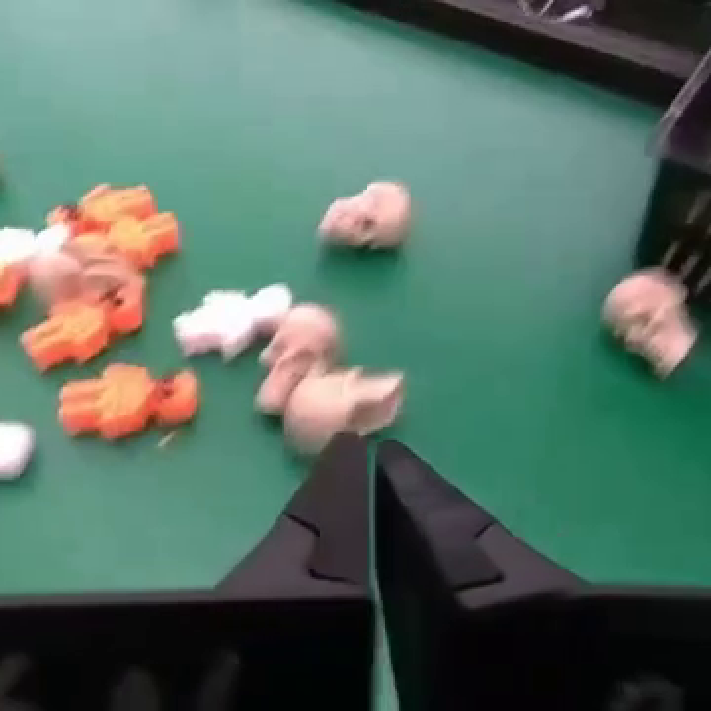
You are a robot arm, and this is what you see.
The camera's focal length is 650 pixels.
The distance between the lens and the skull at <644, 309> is 19.8 cm.
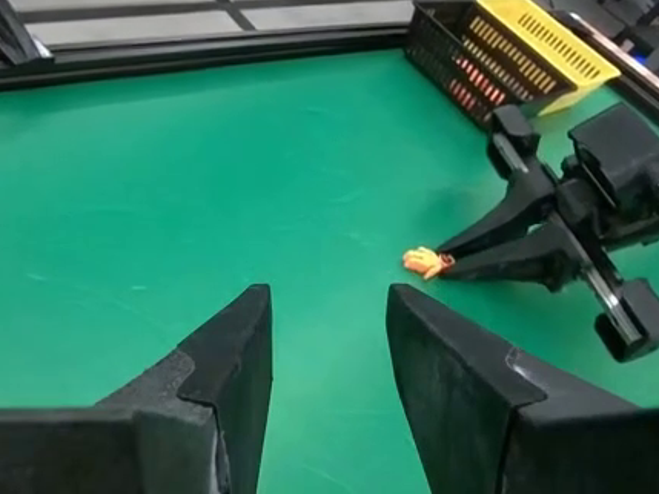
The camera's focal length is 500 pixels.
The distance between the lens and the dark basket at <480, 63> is 45.1 cm.
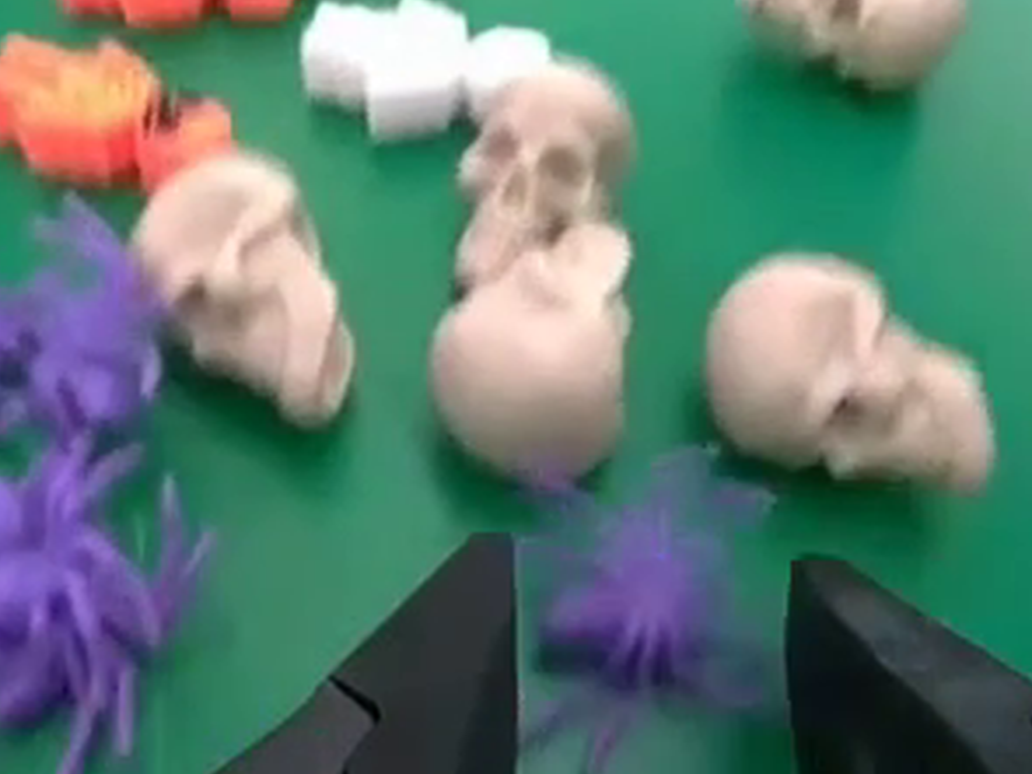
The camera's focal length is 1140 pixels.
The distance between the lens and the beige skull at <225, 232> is 12.5 cm.
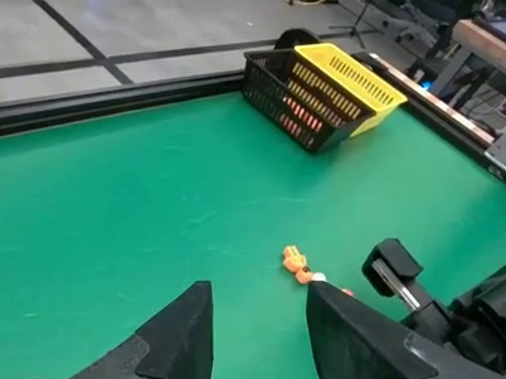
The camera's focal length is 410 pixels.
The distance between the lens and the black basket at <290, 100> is 47.8 cm.
